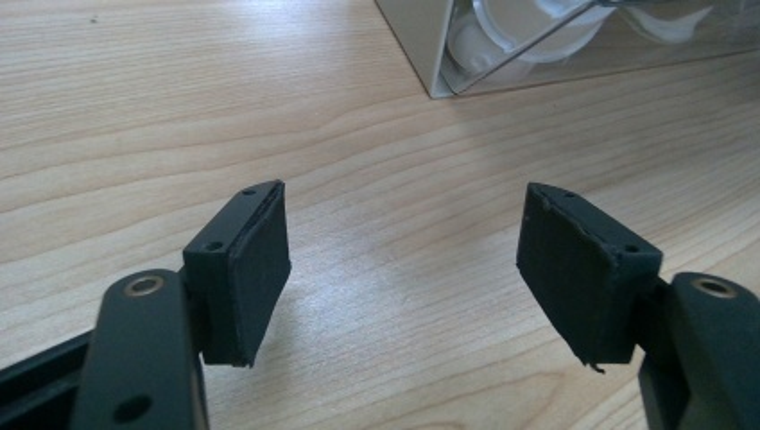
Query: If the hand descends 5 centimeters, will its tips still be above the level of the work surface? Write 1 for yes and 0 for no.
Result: 0
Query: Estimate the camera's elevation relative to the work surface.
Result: about 12.8 centimeters
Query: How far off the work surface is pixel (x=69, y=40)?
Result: about 0.0 centimeters
